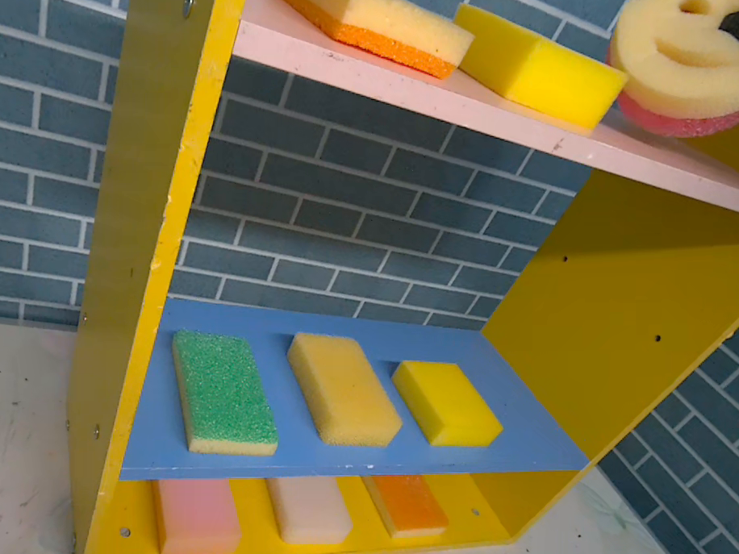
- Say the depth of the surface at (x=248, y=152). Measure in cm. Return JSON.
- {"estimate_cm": 62.6}
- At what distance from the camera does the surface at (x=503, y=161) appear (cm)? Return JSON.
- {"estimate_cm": 79.0}
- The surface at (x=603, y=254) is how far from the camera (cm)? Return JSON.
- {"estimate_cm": 65.1}
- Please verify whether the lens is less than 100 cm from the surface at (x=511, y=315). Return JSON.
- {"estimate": true}
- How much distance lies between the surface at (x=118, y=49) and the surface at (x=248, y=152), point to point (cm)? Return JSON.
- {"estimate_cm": 16.7}
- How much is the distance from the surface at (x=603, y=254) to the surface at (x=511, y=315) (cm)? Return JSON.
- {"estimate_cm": 12.1}
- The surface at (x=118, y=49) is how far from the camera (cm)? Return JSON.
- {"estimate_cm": 52.0}
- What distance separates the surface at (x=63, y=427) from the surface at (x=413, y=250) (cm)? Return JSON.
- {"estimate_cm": 51.2}
